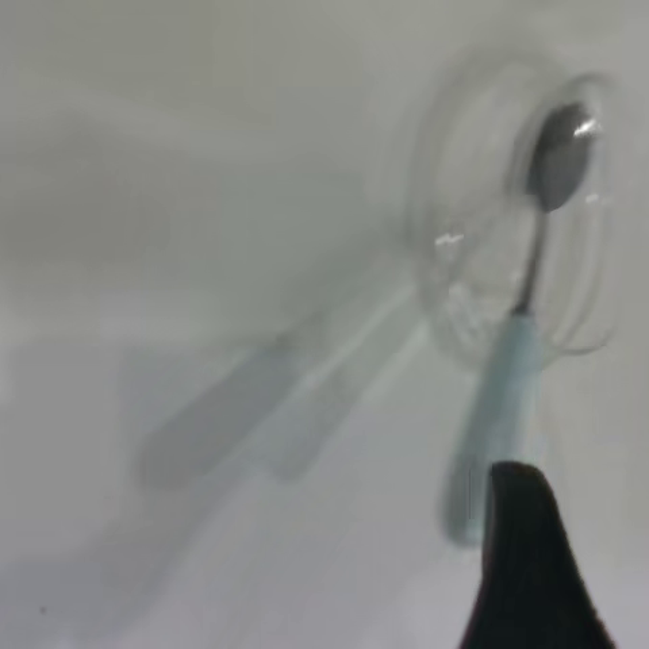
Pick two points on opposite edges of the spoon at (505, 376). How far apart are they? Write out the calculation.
True span ≈ 14.4 cm
Edge pixels: (463, 544), (575, 103)
Apparent span = √((575 − 463)² + (544 − 103)²) = 455 px
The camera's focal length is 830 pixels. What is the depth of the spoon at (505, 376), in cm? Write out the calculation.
Depth = focal length × true span ÷ apparent span = 830 × 14.4 ÷ 455 = 26.3 cm
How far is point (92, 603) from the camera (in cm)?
16.2
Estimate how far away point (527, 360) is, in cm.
26.4
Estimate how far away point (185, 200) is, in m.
0.166
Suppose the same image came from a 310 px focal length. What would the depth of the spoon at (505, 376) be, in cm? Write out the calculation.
Depth = focal length × true span ÷ apparent span = 310 × 14.4 ÷ 455 = 9.8 cm
